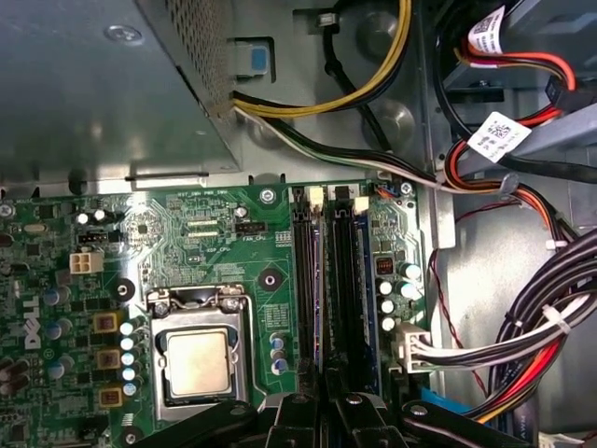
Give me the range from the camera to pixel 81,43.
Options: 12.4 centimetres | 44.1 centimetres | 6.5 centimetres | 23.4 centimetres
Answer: 6.5 centimetres
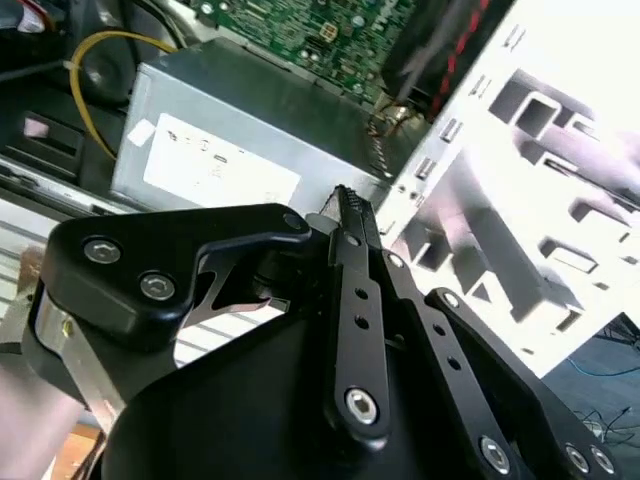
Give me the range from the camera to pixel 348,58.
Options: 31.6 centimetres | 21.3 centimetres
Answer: 31.6 centimetres
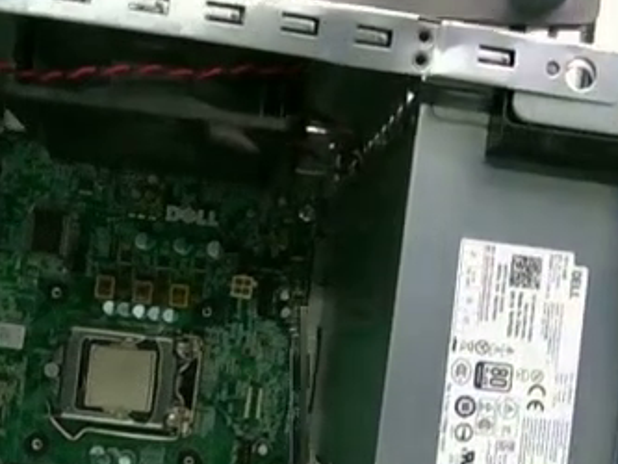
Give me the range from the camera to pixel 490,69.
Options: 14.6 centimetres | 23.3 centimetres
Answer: 23.3 centimetres
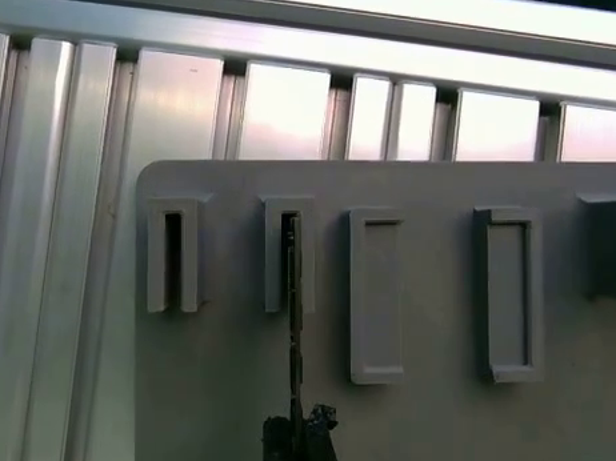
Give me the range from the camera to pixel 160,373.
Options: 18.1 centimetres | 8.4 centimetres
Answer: 18.1 centimetres
